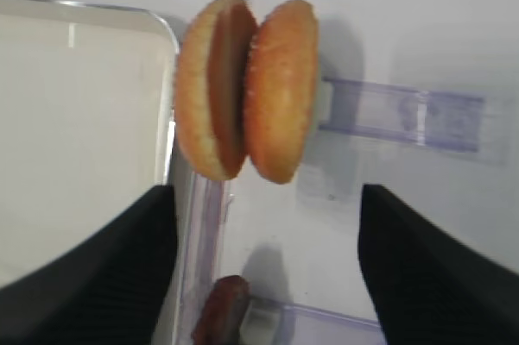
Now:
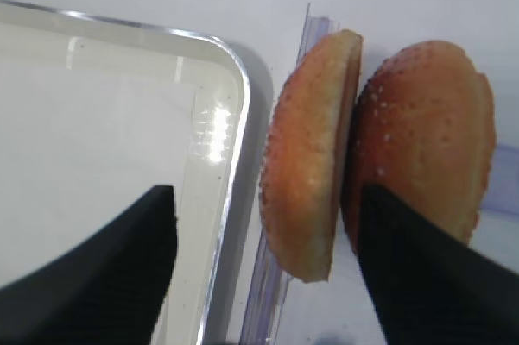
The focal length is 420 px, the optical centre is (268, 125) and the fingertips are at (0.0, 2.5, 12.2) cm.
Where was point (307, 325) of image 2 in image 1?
[245, 238]
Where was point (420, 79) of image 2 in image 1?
[273, 26]
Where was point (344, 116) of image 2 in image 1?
[221, 53]
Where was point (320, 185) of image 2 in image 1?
[200, 98]
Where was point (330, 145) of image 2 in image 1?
[204, 71]
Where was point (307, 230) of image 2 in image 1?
[196, 133]
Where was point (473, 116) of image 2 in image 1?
[303, 46]
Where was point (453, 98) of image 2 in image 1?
[290, 36]
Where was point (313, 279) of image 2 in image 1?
[214, 175]
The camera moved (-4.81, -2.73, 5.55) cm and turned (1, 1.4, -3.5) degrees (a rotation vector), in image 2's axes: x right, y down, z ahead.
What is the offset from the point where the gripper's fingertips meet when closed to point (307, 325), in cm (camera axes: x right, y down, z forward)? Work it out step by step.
In image 1: (245, 238)
Lens distortion: small
Without the rotation = (245, 238) rotated by (-1, -1.4, 3.5) degrees = (227, 244)
Shift in y = 244 − 325 = -81 px
Pixels from centre = 244 − 125 = 119 px
Depth = (focal length × move down − pixels from centre × move ahead) / shift = (420 × (-2.73) − 119 × 5.55) / (-81) = (-1146.6 − 660.45) / (-81) = -1807.05 / (-81) = 22.3 cm
Right of the camera = (x − centre x) × depth / focal length = (307 − 268) × 22.3 / 420 = 2.1 cm
Down from the camera = (y − centre y) × depth / focal length = (325 − 125) × 22.3 / 420 = 10.6 cm
From the fingertips = (right, down, depth) − fingertips = (2.1, 10.6, 22.3) − (0.0, 2.5, 12.2) = (2.1, 8.1, 10.1) cm
Between the fingers? no
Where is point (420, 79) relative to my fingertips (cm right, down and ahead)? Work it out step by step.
In image 1: (273, 26)
Lens distortion: small
Without the rotation = (273, 26) rotated by (-1, -1.4, 3.5) degrees = (269, 34)
Shift in x = 269 − 420 = -151 px
Pixels from centre = 269 − 268 = 1 px
Depth = (focal length × move right − pixels from centre × move ahead) / shift = (420 × (-4.81) − 1 × 5.55) / (-151) = (-2020.2 − 5.55) / (-151) = -2025.75 / (-151) = 13.4 cm
Right of the camera = (x − centre x) × depth / focal length = (420 − 268) × 13.4 / 420 = 4.8 cm
Down from the camera = (y − centre y) × depth / focal length = (79 − 125) × 13.4 / 420 = -1.5 cm
From the fingertips = (right, down, depth) − fingertips = (4.8, -1.5, 13.4) − (0.0, 2.5, 12.2) = (4.8, -4.0, 1.2) cm
Between the fingers? no
